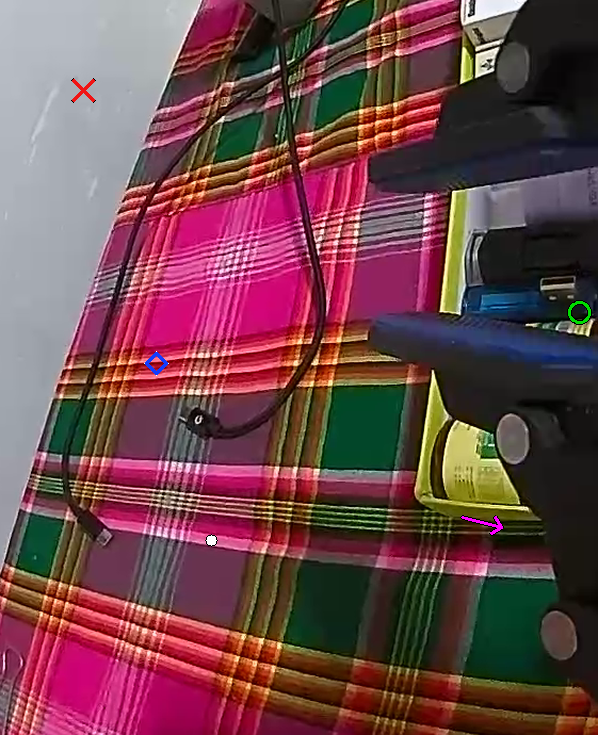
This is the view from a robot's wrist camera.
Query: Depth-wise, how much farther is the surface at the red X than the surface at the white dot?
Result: 0.350 m
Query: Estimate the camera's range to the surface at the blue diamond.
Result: 0.361 m
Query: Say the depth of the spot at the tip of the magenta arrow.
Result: 0.222 m
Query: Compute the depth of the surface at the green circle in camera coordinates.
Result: 0.206 m
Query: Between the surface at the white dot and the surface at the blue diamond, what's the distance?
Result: 0.114 m
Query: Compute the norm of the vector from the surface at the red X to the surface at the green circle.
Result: 0.619 m
